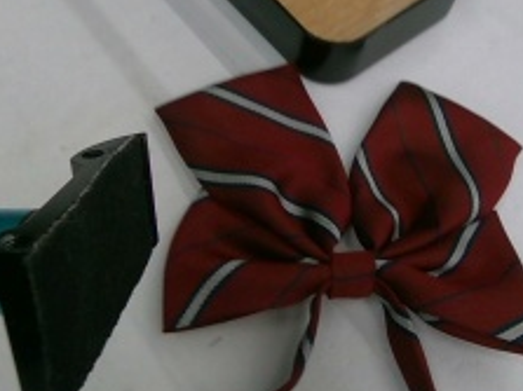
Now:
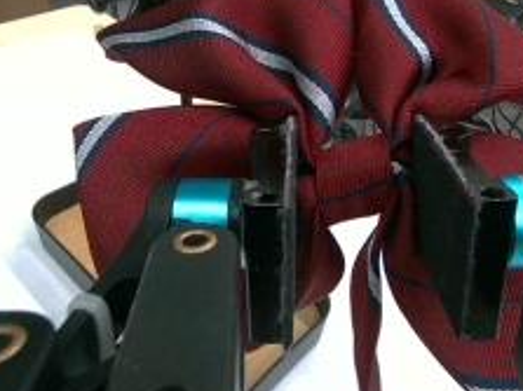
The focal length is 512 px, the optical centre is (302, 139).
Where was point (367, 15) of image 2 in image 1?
moved
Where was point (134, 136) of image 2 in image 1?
moved
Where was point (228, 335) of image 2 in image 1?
on the gripper
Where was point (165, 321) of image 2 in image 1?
on the gripper
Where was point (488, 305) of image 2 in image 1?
on the gripper
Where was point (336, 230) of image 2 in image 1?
out of view
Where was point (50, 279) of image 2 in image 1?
out of view
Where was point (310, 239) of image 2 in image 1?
on the gripper
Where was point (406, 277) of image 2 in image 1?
on the gripper
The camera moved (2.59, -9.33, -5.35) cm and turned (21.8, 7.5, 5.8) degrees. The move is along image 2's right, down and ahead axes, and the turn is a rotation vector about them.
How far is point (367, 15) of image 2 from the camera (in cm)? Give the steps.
Match in image 1: it moved, so can't triangulate
Depth ≈ 9.5 cm
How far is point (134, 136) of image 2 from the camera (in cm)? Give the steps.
Match in image 1: it moved, so can't triangulate
Depth ≈ 9.2 cm
